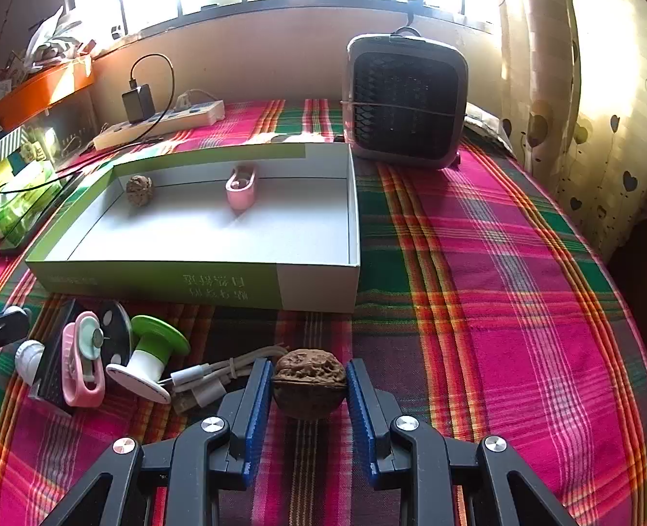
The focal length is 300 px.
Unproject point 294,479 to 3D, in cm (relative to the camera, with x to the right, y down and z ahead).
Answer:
(-1.1, 8.7, 9.7)

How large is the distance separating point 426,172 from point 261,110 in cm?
32.0

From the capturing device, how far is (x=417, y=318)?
0.16m

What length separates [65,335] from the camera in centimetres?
11.3

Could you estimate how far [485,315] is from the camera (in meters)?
0.16

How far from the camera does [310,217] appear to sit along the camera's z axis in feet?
0.71

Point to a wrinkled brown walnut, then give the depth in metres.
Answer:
[308,389], 0.102 metres

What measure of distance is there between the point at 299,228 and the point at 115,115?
0.64 metres

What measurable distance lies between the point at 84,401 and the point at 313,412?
114 mm

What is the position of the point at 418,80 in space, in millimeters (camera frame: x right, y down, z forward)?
(85, -162, 218)

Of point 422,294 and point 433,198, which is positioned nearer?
point 422,294

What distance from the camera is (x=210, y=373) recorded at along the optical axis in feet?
0.40

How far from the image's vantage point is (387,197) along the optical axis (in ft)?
0.80

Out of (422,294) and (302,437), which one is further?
(422,294)

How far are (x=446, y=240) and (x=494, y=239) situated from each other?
0.153ft

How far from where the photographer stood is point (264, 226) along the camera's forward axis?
8.26 inches

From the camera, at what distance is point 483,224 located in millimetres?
222

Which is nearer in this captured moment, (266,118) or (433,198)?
(433,198)
